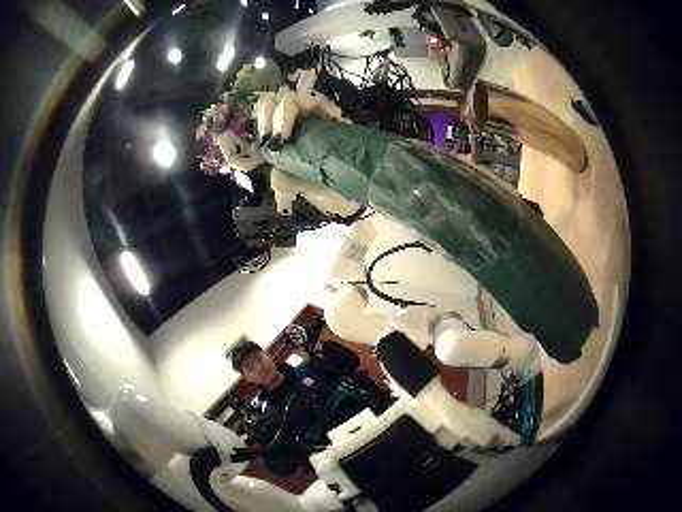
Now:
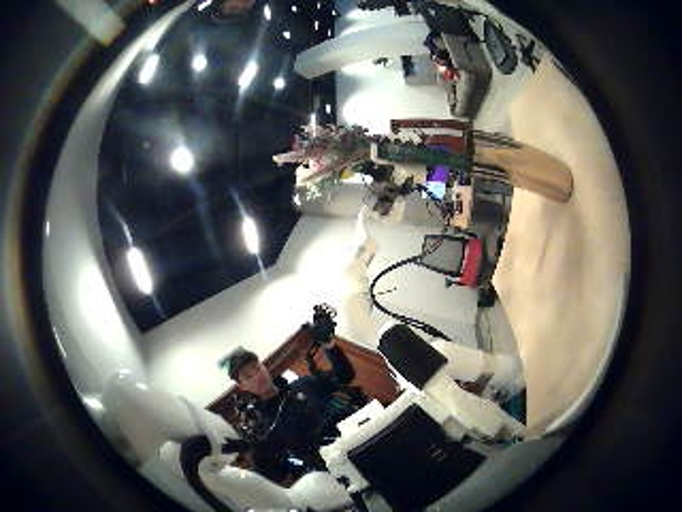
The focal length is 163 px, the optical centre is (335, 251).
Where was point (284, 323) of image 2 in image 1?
[285, 307]
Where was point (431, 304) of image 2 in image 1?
[433, 279]
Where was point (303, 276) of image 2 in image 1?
[302, 257]
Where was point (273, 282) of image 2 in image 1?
[272, 265]
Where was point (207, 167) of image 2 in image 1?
[191, 159]
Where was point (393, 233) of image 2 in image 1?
hidden
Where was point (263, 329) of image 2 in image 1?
[264, 314]
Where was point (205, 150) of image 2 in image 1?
[187, 142]
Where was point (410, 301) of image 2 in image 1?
[411, 280]
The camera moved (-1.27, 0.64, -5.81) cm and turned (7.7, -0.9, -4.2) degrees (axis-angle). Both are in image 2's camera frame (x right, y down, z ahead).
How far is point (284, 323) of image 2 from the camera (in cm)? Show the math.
Same point in image 1: (285, 307)
Lens distortion: small
Corrected for the turn = (285, 307) rotated by (-7.7, 0.9, 4.2) degrees = (280, 328)
Parallax in y = 328 − 323 = 5 px, too small to triangulate
Estimated depth ≈ 220.8 cm
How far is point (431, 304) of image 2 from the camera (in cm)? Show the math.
Same point in image 1: (433, 279)
Lens distortion: too large to triangulate
Estimated depth ≈ 200.3 cm
